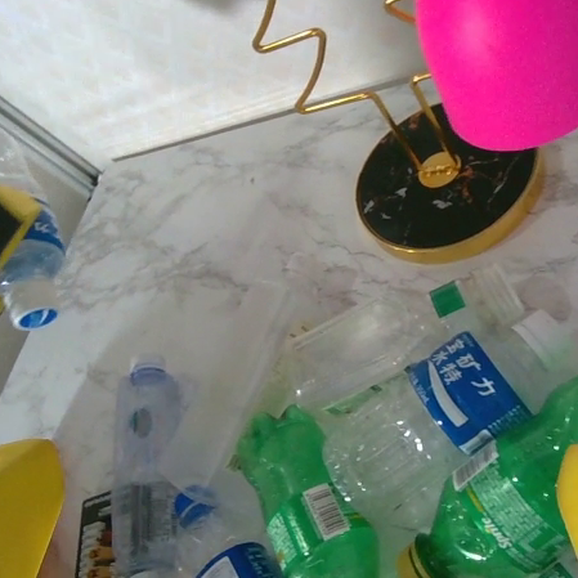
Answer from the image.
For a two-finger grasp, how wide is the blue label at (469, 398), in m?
0.04 m
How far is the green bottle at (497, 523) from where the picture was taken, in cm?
25 cm
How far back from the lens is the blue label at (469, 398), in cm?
28 cm
